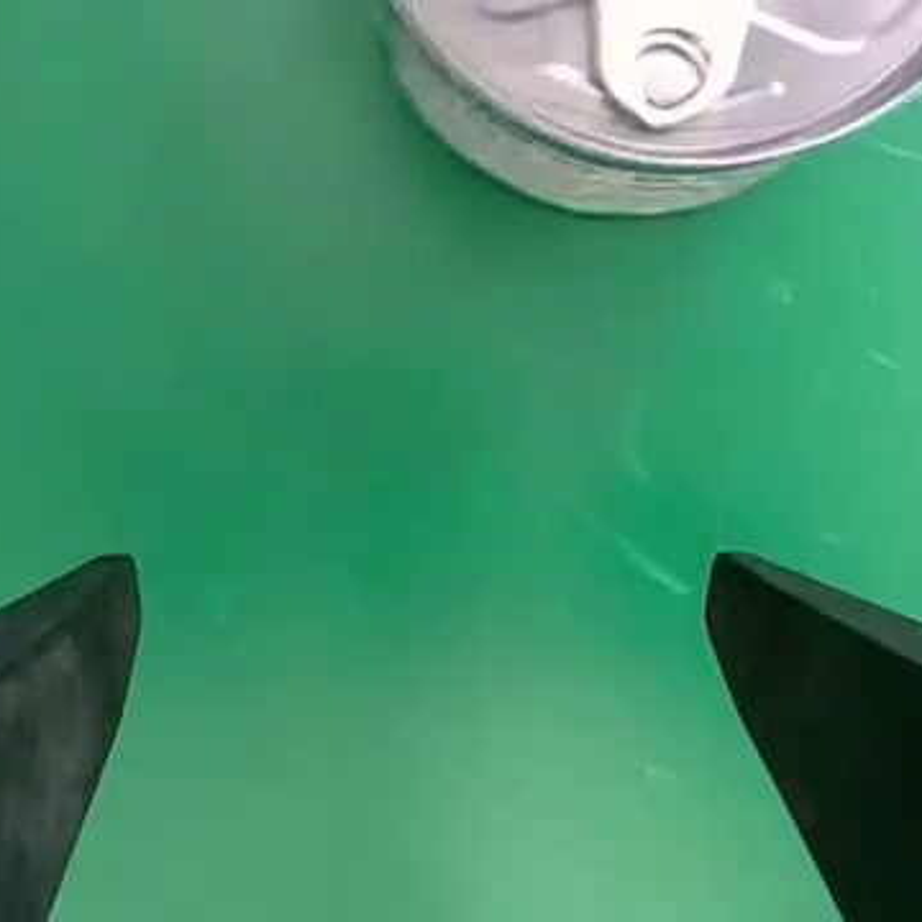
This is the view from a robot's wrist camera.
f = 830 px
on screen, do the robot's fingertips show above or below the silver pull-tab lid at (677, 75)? below
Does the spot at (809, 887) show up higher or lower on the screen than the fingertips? lower
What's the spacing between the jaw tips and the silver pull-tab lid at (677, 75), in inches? about 2.9 inches
